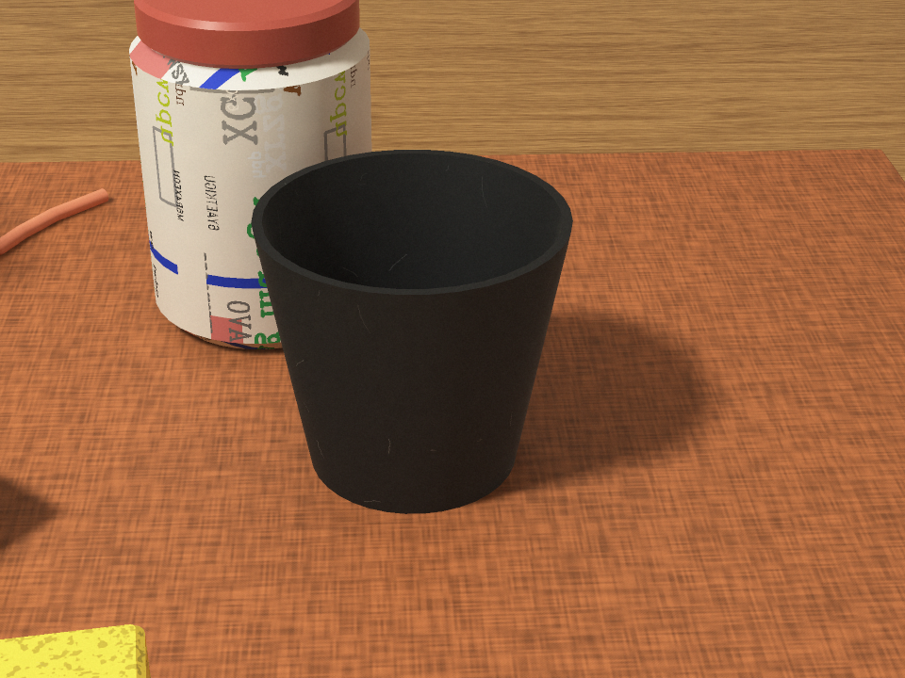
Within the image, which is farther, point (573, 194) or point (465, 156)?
point (573, 194)

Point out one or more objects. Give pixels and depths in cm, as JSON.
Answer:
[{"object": "jar", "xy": [236, 139], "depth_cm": 48.0}]

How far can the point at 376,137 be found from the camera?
2.322 metres

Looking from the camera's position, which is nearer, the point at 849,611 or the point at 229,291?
the point at 849,611

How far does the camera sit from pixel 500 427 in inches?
17.37

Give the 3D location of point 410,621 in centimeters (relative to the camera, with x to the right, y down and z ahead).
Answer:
(-1.1, 7.6, 41.0)

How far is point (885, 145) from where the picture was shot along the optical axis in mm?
2313

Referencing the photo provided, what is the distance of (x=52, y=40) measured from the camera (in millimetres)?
2665

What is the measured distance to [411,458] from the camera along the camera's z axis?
17.11 inches

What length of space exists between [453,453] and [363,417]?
2.9 cm

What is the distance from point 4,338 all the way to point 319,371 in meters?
0.161

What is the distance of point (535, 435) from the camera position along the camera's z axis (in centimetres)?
48.5

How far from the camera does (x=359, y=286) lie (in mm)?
398

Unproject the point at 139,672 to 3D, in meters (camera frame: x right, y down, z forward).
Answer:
(-0.070, 0.074, 0.338)

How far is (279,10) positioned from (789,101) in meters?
2.092

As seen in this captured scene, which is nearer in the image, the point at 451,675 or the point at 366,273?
the point at 451,675

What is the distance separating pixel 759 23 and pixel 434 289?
2508 millimetres

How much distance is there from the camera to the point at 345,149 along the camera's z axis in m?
0.500
